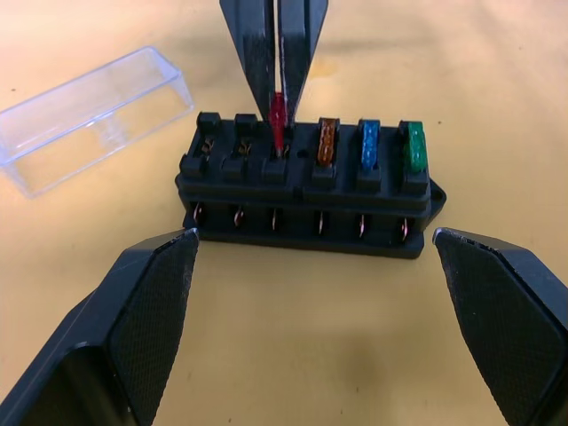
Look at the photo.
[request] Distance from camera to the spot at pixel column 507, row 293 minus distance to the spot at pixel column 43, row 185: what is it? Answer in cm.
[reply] Roughly -9.7 cm.
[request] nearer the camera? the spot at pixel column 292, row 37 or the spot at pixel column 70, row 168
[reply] Pretty sure it's the spot at pixel column 292, row 37.
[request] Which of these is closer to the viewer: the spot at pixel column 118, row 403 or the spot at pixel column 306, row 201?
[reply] The spot at pixel column 118, row 403 is closest.
